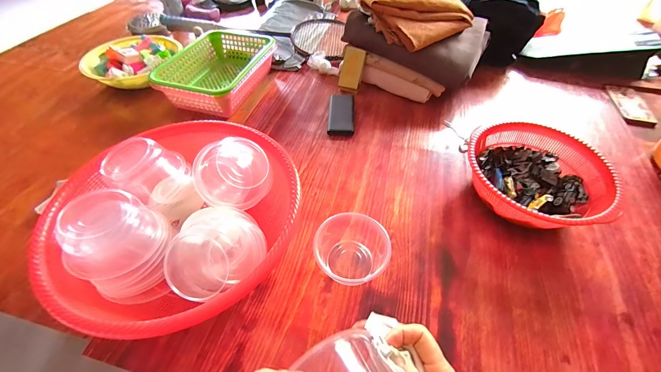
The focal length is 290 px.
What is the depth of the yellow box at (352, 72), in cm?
77.8
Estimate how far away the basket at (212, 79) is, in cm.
77.4
